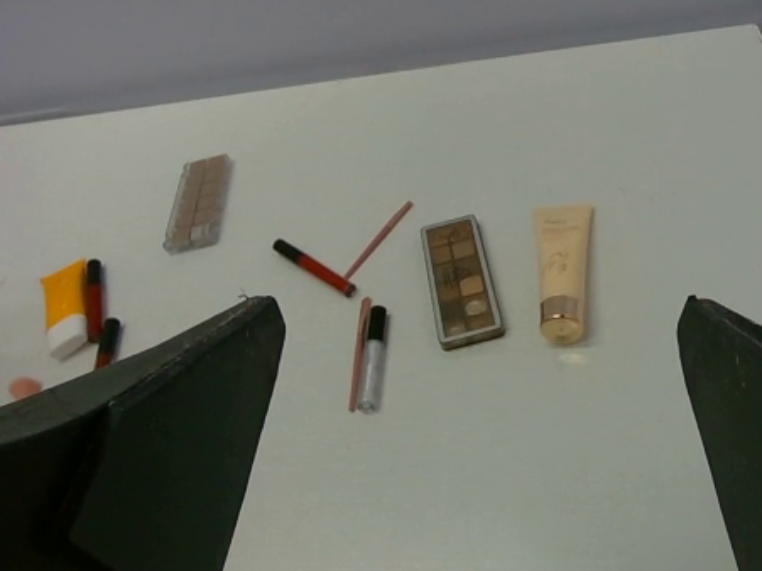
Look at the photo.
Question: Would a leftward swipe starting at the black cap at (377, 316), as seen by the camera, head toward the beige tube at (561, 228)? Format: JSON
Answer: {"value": "no"}

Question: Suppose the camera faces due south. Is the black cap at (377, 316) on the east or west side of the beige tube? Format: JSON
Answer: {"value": "east"}

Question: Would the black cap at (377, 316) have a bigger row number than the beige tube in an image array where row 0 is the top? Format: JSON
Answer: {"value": "yes"}

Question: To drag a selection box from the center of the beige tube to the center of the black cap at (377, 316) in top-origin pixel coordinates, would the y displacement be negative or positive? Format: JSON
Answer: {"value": "positive"}

